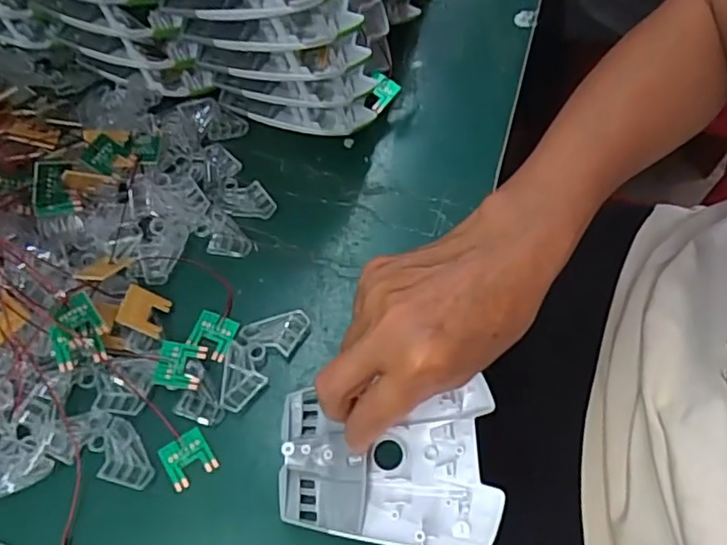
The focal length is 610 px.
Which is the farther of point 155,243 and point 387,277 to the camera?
point 155,243

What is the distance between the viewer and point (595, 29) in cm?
77.6

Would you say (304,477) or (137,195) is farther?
(137,195)

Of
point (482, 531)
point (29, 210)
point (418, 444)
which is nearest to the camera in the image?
point (482, 531)

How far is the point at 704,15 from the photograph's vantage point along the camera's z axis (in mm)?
324

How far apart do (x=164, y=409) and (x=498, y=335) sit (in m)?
0.186

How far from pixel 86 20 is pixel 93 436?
26.3 cm

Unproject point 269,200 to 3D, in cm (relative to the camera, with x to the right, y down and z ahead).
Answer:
(-6.1, -4.6, 39.1)

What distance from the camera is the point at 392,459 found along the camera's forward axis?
1.054ft

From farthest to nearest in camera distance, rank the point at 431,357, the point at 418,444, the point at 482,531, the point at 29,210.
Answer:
the point at 29,210 > the point at 418,444 > the point at 482,531 > the point at 431,357

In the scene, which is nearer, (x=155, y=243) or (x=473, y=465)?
(x=473, y=465)

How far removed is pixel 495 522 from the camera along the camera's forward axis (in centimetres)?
29.6

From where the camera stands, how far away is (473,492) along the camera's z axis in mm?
306

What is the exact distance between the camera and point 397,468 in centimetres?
32.0

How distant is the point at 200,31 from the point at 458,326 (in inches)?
9.22

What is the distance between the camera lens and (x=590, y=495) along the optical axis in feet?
1.410

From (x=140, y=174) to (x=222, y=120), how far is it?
7.5cm

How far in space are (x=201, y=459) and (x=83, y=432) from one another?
6.5cm

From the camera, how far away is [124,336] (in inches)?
13.67

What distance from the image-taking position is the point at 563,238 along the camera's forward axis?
298 millimetres

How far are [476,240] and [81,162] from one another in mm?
240

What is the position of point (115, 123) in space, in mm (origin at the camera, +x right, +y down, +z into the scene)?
(-164, -99, 401)

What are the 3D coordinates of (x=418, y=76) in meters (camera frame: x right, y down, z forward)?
(0.041, -0.147, 0.452)
